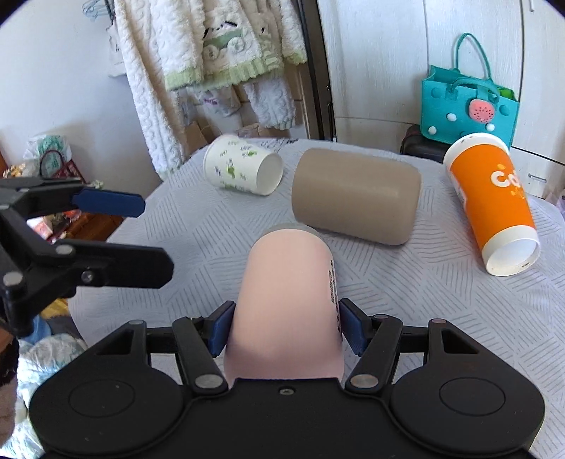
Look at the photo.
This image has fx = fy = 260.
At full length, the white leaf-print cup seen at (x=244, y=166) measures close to 10.1 cm.
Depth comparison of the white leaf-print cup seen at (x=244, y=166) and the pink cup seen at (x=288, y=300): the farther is the white leaf-print cup.
